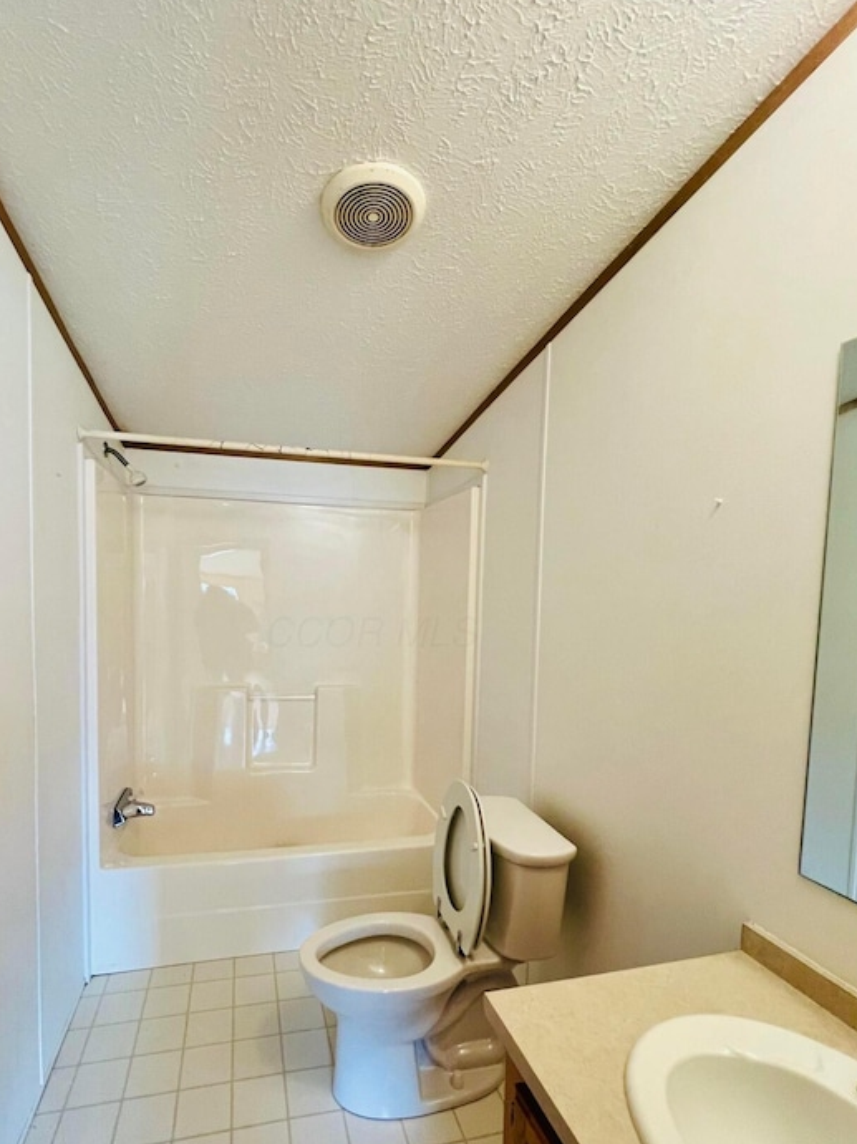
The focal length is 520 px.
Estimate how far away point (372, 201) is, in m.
1.17
